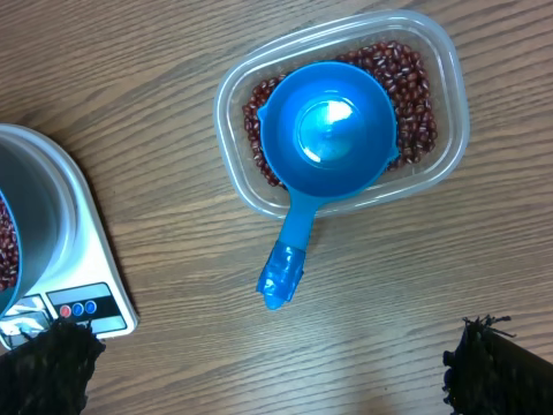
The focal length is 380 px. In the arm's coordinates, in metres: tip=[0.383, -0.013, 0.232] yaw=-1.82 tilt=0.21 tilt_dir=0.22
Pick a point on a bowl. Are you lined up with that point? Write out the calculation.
Bowl: at (312, 45)
Going straight down, the gripper lands at: (302, 201)
Gap right in the image ~ 0.005 m
Gap up in the image ~ 0.099 m
Image right, in the arm's axes = (cos(yaw), sin(yaw)) = (cos(-1.82), sin(-1.82)) = (-0.247, -0.969)
Image up, in the arm's axes = (-sin(yaw), cos(yaw)) = (0.969, -0.247)
Move = gap right * image right + gap up * image up = 0.005 * (-0.247, -0.969) + 0.099 * (0.969, -0.247) = (0.095, -0.029) m
New position = tip + move = (0.383, -0.013) + (0.095, -0.029) = (0.478, -0.042) m
Length of the move = sqrt(0.095**2 + (-0.029)**2) = 0.099 m
Lined up (within 0.02 m)? 0.099 >= 0.02, so no
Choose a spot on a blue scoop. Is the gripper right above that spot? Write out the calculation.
Blue scoop: at (325, 115)
Going straight down, the gripper lands at: (302, 201)
Gap right in the image ~ 0.014 m
Gap up in the image ~ 0.055 m
Image right, in the arm's axes = (cos(yaw), sin(yaw)) = (cos(-1.82), sin(-1.82)) = (-0.247, -0.969)
Image up, in the arm's axes = (-sin(yaw), cos(yaw)) = (0.969, -0.247)
Move = gap right * image right + gap up * image up = 0.014 * (-0.247, -0.969) + 0.055 * (0.969, -0.247) = (0.050, -0.027) m
New position = tip + move = (0.383, -0.013) + (0.050, -0.027) = (0.433, -0.040) m
Length of the move = sqrt(0.050**2 + (-0.027)**2) = 0.057 m
Lined up (within 0.02 m)? 0.057 >= 0.02, so no
